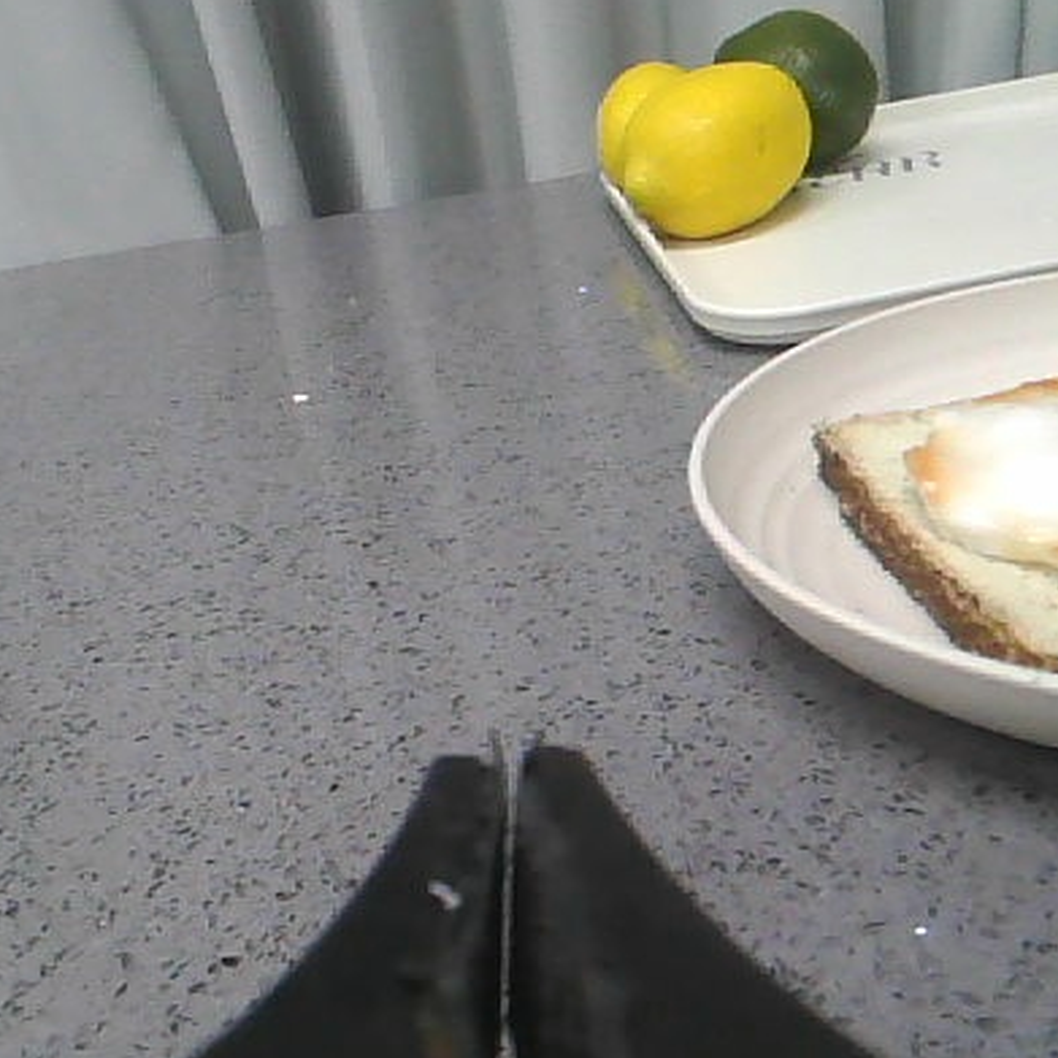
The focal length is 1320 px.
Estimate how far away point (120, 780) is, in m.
0.261
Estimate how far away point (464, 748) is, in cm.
25.1
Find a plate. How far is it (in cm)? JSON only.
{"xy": [997, 334], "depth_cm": 34.6}
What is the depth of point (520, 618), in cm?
29.2
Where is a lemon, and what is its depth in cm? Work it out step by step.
Location: (715, 144)
Endpoints: (625, 194), (804, 104)
Size in pixels = sqrt((804 - 625)**2 + (194 - 104)**2) = 200 px
True size ~ 7.8 cm
Distance from the camera = focal length * true size / size in pixels = 1320 * 7.8 / 200 = 51.5 cm
